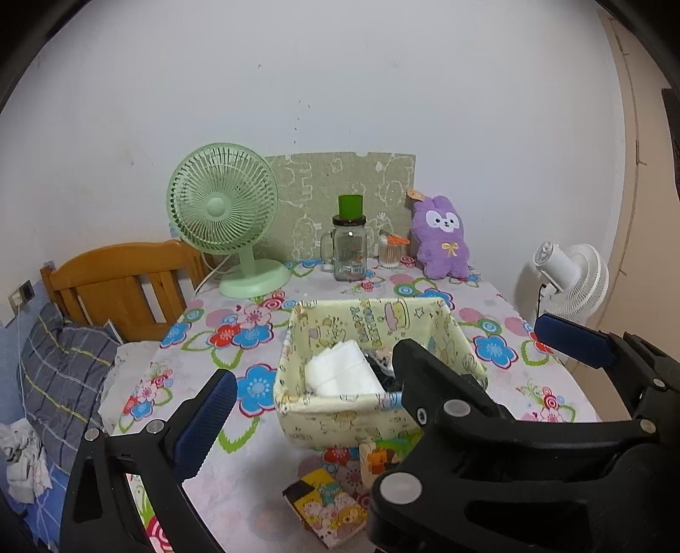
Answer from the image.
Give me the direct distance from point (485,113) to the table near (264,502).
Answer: 0.920 metres
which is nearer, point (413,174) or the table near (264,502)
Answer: The table near (264,502)
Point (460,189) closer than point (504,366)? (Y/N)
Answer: N
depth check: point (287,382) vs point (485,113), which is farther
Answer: Point (485,113)
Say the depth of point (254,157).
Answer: 0.382 metres
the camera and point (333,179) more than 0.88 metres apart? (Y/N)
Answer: N
